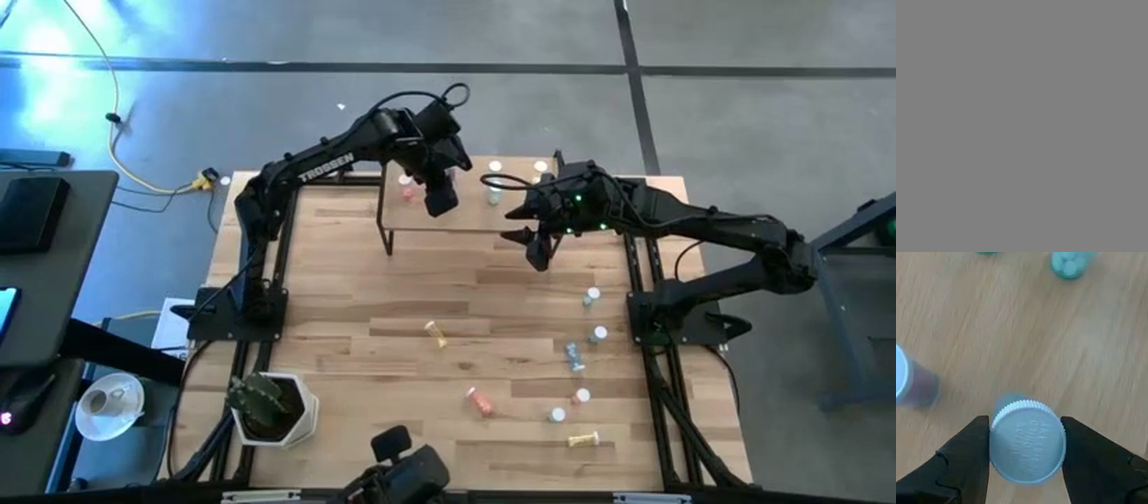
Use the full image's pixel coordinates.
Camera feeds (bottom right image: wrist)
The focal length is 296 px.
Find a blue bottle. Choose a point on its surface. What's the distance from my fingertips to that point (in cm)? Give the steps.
Where the fingertips would meet: pixel (1029, 431), depth ~ 11.0 cm
Blue bottle: pixel (1027, 439), depth ~ 9.3 cm
Forward = object depth - fingertip depth = 9.3 - 11.0 = -1.7 cm
Right of the fingertips ~ -0.2 cm
Down from the fingertips ~ 0.0 cm
Distance = sqrt(forward**2 + right**2 + down**2) = sqrt((-1.7)**2 + (-0.2)**2 + 0.0**2) = 1.7 cm
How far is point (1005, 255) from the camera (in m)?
0.17
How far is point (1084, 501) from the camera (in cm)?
8.2
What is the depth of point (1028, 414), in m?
0.09
